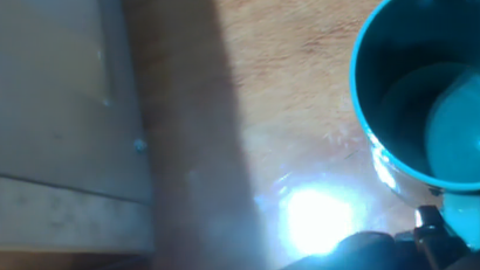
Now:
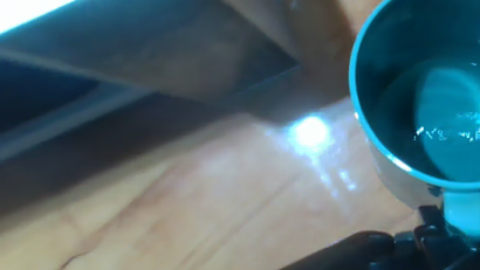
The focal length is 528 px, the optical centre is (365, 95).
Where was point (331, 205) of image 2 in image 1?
out of view
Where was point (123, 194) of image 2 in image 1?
out of view
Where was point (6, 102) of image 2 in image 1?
out of view
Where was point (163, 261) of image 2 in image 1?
out of view
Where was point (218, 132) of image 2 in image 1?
out of view
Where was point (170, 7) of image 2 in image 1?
out of view
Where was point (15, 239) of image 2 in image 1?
out of view
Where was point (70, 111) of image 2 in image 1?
out of view
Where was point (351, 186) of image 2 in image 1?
out of view
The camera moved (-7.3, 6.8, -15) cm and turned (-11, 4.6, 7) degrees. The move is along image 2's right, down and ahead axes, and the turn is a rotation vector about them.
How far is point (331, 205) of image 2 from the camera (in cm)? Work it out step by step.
Match in image 1: out of view, so can't triangulate
Depth ≈ 43.6 cm
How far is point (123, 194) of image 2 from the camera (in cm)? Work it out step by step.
Match in image 1: out of view, so can't triangulate
Depth ≈ 45.0 cm
